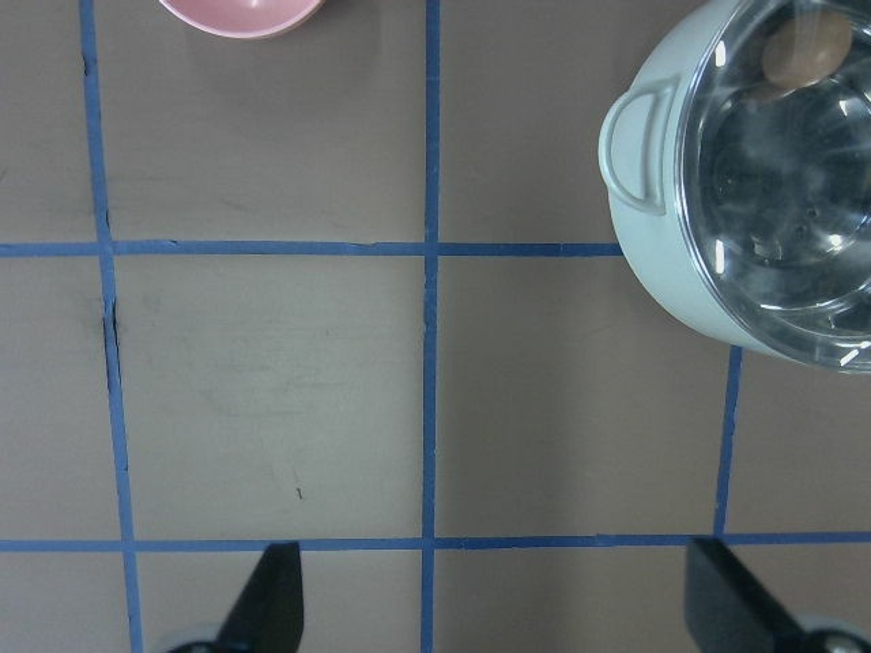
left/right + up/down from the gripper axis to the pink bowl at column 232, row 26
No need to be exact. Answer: 14 cm left and 22 cm up.
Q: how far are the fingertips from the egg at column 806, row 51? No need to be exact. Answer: 39 cm.
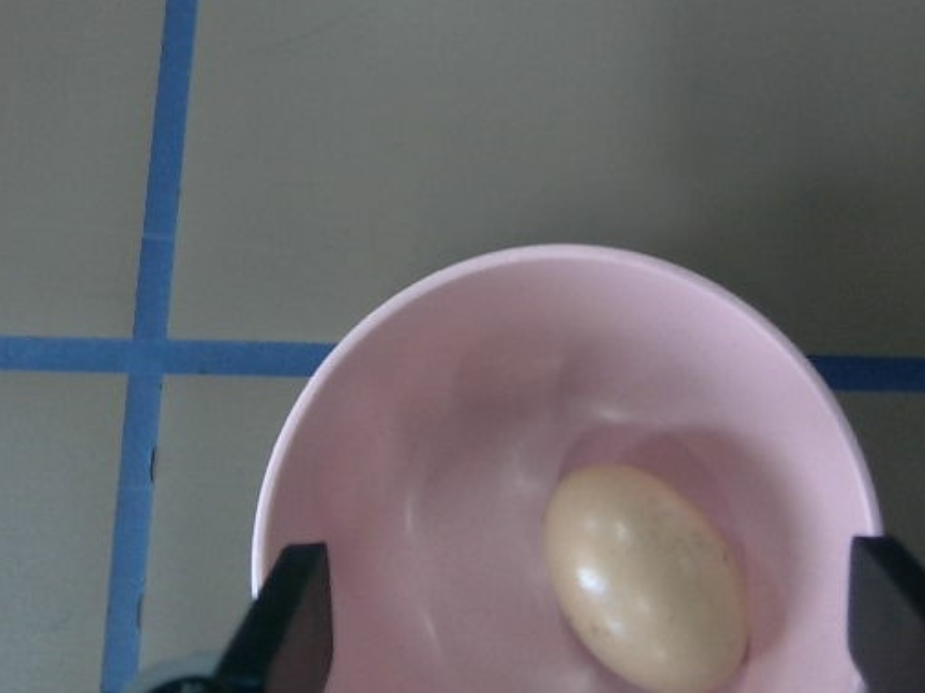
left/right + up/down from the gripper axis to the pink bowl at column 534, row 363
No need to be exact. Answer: 1 cm left and 2 cm up.
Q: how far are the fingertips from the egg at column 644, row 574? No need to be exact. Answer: 5 cm.
